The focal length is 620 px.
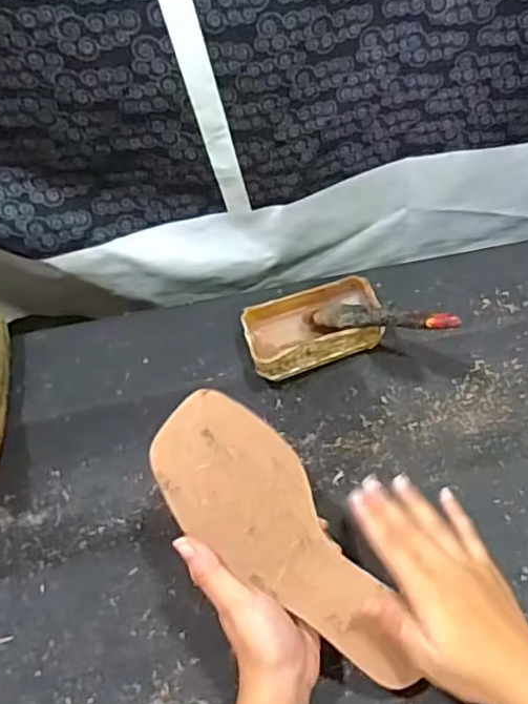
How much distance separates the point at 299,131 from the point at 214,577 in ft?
1.61

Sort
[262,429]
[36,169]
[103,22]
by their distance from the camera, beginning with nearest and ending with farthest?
1. [262,429]
2. [103,22]
3. [36,169]

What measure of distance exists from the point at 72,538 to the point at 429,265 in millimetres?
417

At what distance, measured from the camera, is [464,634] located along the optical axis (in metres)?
0.38

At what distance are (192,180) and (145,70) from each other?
0.14 m

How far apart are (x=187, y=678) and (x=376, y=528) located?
183 millimetres

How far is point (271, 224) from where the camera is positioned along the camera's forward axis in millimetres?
791

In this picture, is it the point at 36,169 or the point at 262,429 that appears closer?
the point at 262,429

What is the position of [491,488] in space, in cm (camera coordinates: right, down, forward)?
(19.3, 11.4, 50.0)

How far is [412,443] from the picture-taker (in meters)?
0.56

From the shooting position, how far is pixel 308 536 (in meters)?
0.41

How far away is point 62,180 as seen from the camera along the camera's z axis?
73.8cm

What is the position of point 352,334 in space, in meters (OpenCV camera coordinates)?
(0.084, -0.017, 0.562)

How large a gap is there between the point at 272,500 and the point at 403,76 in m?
0.51

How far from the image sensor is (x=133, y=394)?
608mm

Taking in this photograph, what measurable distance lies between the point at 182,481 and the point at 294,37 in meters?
0.44

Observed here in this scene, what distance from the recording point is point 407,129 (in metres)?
0.73

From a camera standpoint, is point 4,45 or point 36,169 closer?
point 4,45

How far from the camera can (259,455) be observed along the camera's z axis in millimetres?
427

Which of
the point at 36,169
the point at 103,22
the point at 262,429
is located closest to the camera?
the point at 262,429

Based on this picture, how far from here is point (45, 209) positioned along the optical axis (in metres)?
0.74

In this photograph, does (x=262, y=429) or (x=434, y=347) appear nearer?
(x=262, y=429)

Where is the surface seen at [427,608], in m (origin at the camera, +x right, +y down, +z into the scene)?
(0.106, 0.163, 0.388)
